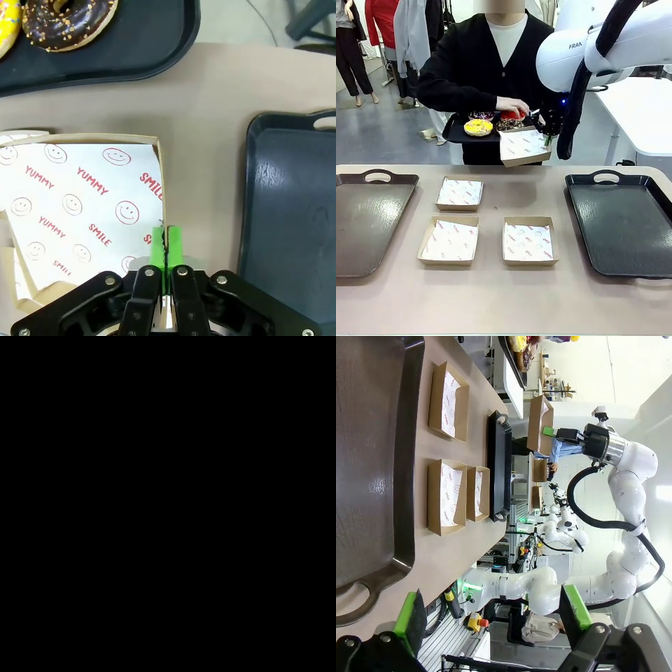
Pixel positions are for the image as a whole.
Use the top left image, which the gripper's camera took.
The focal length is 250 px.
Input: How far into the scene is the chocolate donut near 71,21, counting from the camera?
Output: 0.289 meters
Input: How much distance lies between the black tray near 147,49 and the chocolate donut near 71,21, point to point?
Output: 0.117 meters
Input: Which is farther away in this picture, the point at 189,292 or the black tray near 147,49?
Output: The black tray near 147,49
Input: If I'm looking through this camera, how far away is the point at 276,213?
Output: 0.333 meters
